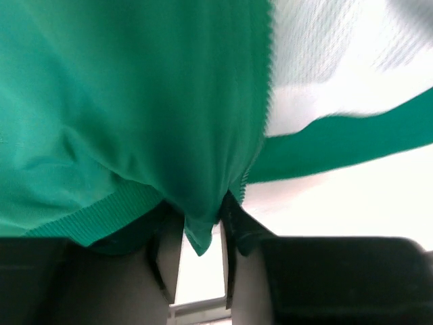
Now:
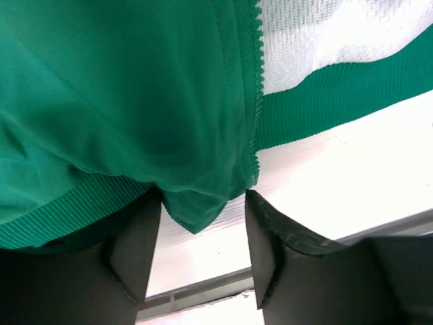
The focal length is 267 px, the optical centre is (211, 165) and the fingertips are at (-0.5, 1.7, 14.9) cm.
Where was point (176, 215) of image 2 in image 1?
[188, 231]
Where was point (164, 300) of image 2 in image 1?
[165, 315]
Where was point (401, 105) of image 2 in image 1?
[399, 156]
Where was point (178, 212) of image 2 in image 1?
[190, 228]
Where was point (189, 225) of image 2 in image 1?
[197, 245]
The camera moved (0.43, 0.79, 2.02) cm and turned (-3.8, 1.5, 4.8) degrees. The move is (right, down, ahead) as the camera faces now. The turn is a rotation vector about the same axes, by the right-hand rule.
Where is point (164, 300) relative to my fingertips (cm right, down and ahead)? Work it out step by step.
In image 1: (165, 315)
Lens distortion: small
Corrected for the turn = (165, 315) rotated by (3.8, -1.5, -4.8) degrees = (171, 297)
Parallax in x = 171 - 164 = 7 px, too small to triangulate
Depth by eye ≈ 25.0 cm
Right of the camera ≈ -4.4 cm
Down from the camera ≈ 12.8 cm
From the fingertips = (right, down, depth) - fingertips = (-4.4, 12.8, 25.0) - (-0.5, 1.7, 14.9) = (-3.9, 11.1, 10.1) cm
Would closing now pinch that exact spot? no
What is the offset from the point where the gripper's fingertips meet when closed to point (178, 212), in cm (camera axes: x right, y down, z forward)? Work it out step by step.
In image 1: (190, 228)
Lens distortion: too large to triangulate
Depth by eye ≈ 14.5 cm
Right of the camera = (x - centre x) · depth / focal length = (178 - 211) · 14.5 / 267 = -1.8 cm
Down from the camera = (y - centre y) · depth / focal length = (212 - 165) · 14.5 / 267 = 2.6 cm
From the fingertips = (right, down, depth) - fingertips = (-1.8, 2.6, 14.5) - (-0.5, 1.7, 14.9) = (-1.3, 0.9, -0.4) cm
Would closing now pinch that exact spot? yes
